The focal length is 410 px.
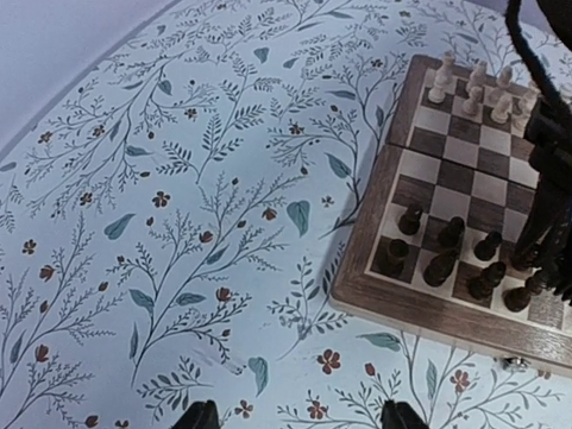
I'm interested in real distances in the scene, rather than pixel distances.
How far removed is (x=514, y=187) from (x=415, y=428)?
0.289 meters

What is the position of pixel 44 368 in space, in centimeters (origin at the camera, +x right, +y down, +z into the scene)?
(-19.7, 12.5, 27.4)

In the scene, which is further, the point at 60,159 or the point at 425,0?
the point at 425,0

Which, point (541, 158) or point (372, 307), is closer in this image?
point (541, 158)

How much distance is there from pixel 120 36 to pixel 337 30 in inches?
11.94

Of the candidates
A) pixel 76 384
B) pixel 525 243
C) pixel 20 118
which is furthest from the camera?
pixel 20 118

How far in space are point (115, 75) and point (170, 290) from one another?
30.2 cm

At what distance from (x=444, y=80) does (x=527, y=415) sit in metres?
0.314

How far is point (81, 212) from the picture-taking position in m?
0.351

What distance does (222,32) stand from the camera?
1.581ft

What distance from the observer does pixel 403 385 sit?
0.842ft

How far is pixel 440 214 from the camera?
29.6 centimetres

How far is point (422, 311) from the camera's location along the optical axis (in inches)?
10.18

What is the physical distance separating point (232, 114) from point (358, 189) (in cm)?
15.2

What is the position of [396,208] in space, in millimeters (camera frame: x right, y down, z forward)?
(84, -5, 301)

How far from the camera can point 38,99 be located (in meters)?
0.444

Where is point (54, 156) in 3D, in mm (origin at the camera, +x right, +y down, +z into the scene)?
(-255, -64, 394)

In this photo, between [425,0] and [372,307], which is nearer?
[372,307]

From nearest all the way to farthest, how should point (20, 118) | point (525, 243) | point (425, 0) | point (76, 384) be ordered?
point (525, 243), point (76, 384), point (20, 118), point (425, 0)

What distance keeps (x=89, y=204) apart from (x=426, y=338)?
0.315 metres

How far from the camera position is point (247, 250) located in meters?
0.320

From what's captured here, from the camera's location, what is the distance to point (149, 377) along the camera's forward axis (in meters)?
0.271

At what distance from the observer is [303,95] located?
408 mm
